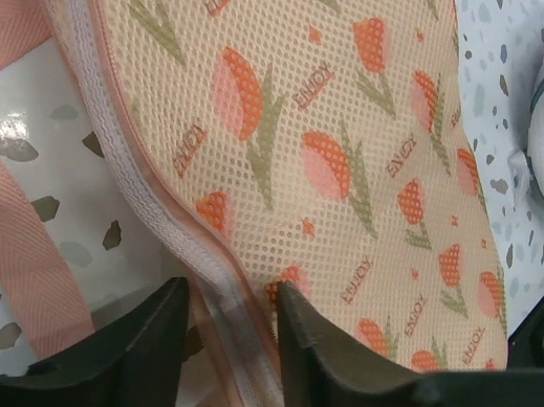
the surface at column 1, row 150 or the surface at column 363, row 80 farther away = the surface at column 363, row 80
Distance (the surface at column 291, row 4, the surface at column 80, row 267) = 12 cm
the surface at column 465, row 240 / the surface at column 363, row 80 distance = 11 cm
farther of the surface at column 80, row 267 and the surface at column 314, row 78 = the surface at column 314, row 78
